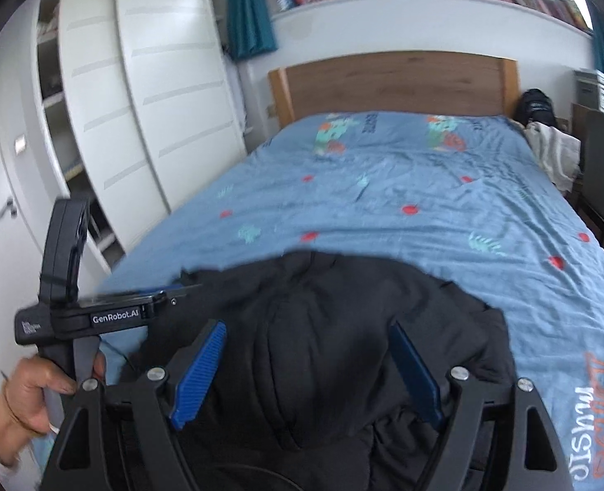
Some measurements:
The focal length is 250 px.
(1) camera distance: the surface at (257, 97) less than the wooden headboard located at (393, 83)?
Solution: no
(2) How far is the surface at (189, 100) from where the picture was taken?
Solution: It's about 120 centimeters away.
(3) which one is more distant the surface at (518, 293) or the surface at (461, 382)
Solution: The surface at (518, 293) is the farther one.
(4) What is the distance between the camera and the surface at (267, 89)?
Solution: Close to 158 centimeters.
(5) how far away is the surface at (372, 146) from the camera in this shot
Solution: Around 105 centimeters.
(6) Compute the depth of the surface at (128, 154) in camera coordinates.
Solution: Depth: 97 centimeters.
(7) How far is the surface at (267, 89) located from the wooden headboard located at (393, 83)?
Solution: It comes to 89 centimeters.
